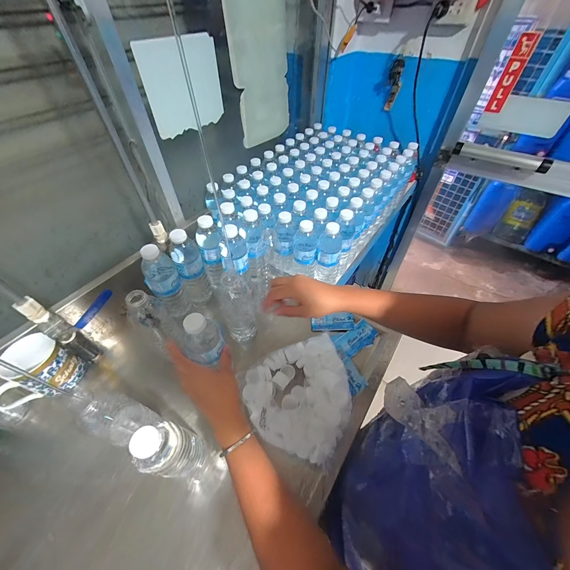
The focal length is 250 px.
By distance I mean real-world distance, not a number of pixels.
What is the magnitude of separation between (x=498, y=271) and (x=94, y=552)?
8.803 feet

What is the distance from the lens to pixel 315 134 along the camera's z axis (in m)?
1.026

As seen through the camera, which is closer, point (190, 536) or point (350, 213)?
point (190, 536)

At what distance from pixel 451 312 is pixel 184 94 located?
72.0 centimetres

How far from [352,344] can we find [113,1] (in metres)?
1.030

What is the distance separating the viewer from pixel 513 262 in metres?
2.108

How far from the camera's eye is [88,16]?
0.413 metres

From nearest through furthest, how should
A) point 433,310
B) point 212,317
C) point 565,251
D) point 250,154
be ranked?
1. point 433,310
2. point 212,317
3. point 250,154
4. point 565,251

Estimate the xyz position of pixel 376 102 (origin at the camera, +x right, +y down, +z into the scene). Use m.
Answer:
(0.446, -0.885, 1.231)

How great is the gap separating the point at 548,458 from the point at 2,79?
1.024m

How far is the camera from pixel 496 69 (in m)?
1.572

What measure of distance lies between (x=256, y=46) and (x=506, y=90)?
87.1 centimetres

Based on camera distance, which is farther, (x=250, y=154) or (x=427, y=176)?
(x=427, y=176)

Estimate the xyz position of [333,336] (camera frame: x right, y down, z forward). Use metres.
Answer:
(0.110, 0.117, 0.578)

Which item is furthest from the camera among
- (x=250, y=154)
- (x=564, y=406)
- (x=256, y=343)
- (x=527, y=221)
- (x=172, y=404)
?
(x=527, y=221)

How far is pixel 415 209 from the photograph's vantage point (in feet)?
4.535

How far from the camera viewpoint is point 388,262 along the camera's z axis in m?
1.639

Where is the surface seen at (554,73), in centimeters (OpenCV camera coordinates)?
(147.3, -115.6, 138.7)

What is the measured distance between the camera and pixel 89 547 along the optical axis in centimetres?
39.4

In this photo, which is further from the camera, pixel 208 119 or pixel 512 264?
pixel 512 264

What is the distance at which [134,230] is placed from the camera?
67.9cm

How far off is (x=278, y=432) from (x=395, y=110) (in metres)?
1.444

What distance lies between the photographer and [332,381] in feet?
1.568
